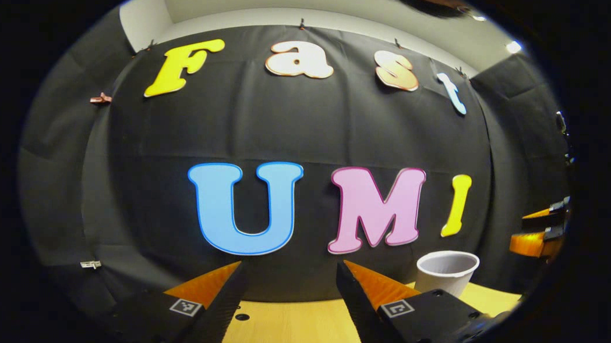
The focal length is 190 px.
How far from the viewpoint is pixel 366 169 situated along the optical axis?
504 mm

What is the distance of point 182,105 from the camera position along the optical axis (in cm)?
45.2

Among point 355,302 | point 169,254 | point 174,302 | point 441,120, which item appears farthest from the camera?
point 441,120

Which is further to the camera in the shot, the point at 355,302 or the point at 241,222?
the point at 241,222

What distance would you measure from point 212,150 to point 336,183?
351 mm

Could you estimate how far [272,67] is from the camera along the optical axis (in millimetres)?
482

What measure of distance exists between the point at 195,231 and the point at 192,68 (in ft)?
2.003

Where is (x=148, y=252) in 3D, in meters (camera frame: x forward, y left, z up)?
(0.403, 0.525, -0.306)

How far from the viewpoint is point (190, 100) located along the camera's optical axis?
0.455m

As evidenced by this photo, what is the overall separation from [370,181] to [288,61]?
48.5 centimetres

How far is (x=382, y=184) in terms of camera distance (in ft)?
1.703

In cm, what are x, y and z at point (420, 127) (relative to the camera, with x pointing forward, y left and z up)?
(56.0, -41.3, 18.1)

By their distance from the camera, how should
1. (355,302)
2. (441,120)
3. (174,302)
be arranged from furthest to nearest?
(441,120)
(355,302)
(174,302)

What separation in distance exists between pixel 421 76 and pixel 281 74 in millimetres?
605

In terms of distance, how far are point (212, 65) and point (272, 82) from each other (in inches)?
9.13

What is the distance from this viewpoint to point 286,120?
0.482 m

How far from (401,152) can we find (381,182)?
0.444ft

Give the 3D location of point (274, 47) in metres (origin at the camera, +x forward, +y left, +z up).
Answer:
(0.489, 0.093, 0.478)

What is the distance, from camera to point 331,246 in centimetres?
48.3

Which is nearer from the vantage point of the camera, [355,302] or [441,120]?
[355,302]

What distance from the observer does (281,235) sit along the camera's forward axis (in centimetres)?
46.5

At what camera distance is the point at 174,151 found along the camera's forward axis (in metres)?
0.447

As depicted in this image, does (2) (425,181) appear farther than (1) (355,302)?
Yes
